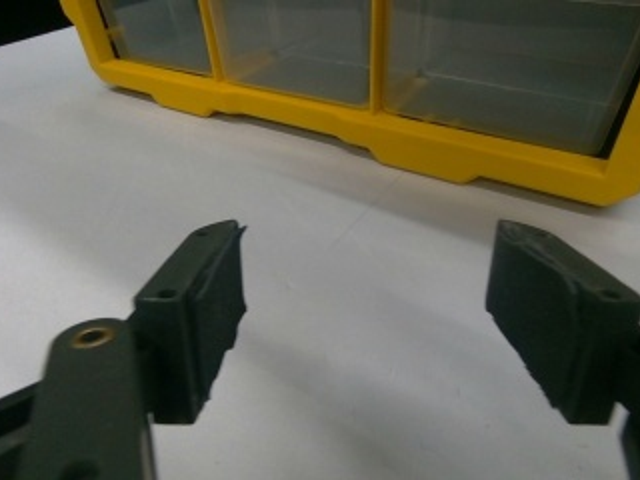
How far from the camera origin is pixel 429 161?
234 mm

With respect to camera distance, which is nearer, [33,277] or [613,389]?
[613,389]

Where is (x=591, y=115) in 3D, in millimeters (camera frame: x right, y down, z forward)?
(122, -56, 191)

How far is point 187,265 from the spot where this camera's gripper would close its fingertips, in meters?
0.05

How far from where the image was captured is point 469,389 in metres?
0.14

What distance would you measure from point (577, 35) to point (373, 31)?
9.3cm

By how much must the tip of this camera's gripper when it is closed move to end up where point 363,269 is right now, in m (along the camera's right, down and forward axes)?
(0.007, 0.006, 0.077)

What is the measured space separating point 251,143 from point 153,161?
0.202 feet

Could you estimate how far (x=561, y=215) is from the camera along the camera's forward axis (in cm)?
20.9

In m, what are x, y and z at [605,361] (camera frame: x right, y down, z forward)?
(0.048, 0.021, 0.072)

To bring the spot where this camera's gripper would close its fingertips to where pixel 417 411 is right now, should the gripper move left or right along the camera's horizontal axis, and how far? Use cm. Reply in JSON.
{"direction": "right", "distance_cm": 1.9}

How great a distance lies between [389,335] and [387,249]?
4.8 cm

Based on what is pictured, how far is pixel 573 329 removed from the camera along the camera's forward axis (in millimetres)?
75

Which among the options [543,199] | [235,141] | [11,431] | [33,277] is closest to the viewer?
[11,431]

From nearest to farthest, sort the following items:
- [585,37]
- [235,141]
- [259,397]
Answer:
[259,397] → [585,37] → [235,141]

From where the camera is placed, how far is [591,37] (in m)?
0.17

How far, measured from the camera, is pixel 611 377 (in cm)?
7.3

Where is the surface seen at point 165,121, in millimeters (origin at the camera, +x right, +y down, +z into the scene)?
(-112, -86, 317)

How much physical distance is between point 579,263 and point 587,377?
21mm

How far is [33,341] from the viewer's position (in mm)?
170

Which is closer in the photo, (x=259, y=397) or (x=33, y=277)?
(x=259, y=397)

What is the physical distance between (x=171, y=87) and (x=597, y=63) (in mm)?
266

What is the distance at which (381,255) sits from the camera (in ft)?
0.64

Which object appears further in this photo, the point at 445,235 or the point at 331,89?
the point at 331,89

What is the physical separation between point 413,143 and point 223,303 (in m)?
0.17

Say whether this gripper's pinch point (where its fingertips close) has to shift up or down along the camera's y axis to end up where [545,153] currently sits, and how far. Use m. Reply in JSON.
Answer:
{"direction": "up", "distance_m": 0.049}

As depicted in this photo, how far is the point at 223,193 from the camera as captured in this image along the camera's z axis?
0.24m
